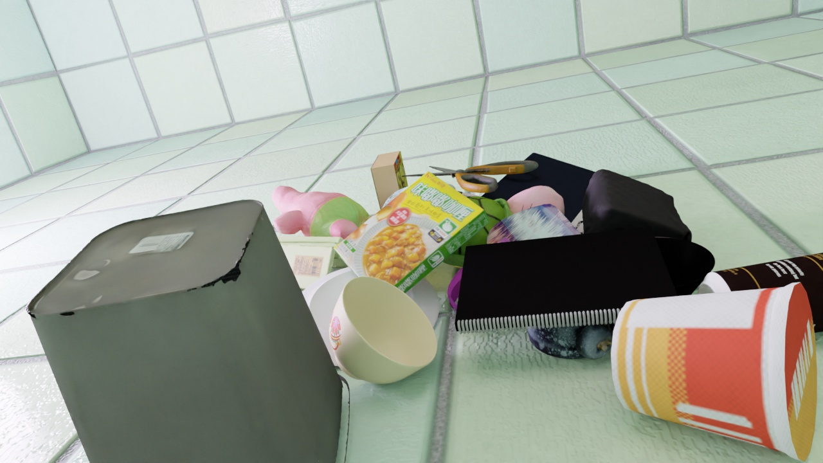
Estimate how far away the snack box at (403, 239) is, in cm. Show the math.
Opposite edges: (357, 276), (456, 190)
Real span across the line of sight ~ 16.7 cm
Span in pixels = sqrt((456 - 357)**2 + (276 - 190)**2) = 131 px
Focal length ~ 590 px
Depth = focal length * real span / span in pixels = 590 * 16.7 / 131 = 75.2 cm
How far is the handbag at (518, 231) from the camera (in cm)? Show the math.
Opposite edges: (447, 292), (566, 218)
Real span across the line of sight ~ 16.9 cm
Span in pixels = sqrt((566 - 447)**2 + (292 - 218)**2) = 140 px
Depth = focal length * real span / span in pixels = 590 * 16.9 / 140 = 71.2 cm
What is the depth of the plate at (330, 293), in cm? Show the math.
Opposite edges: (320, 333), (432, 285)
Real span across the line of sight ~ 15.0 cm
Span in pixels = sqrt((432 - 320)**2 + (333 - 285)**2) = 122 px
Depth = focal length * real span / span in pixels = 590 * 15.0 / 122 = 72.5 cm
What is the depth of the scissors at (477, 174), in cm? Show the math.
Opposite edges: (433, 174), (538, 165)
Real span across the line of sight ~ 16.9 cm
Span in pixels = sqrt((538 - 433)**2 + (174 - 165)**2) = 105 px
Depth = focal length * real span / span in pixels = 590 * 16.9 / 105 = 95.0 cm
